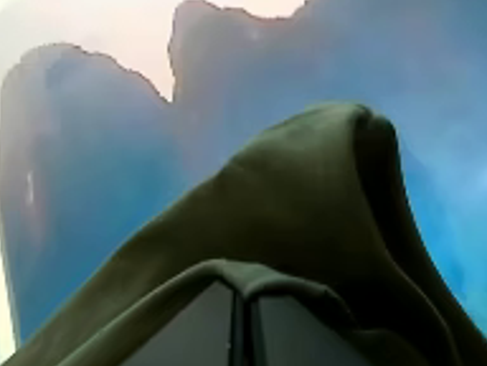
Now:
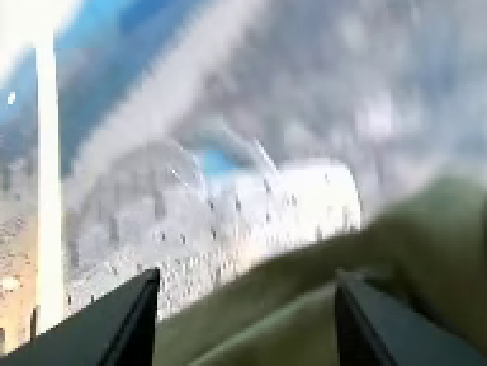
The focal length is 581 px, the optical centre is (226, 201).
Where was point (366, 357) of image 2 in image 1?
on the gripper
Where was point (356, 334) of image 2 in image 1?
on the gripper
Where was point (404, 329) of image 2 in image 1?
on the gripper
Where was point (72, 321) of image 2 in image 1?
on the gripper
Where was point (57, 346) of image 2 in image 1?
on the gripper
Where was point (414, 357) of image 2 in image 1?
on the gripper
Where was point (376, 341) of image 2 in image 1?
on the gripper
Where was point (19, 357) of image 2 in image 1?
on the gripper
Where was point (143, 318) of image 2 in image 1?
on the gripper
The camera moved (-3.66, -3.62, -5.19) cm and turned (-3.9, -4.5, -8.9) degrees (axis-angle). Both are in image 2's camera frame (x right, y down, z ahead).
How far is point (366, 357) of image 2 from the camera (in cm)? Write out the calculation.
Match in image 1: it moves with the camera, so can't triangulate
Estimated depth ≈ 13.9 cm
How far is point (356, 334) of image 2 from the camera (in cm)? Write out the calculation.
Match in image 1: it moves with the camera, so can't triangulate
Estimated depth ≈ 14.4 cm
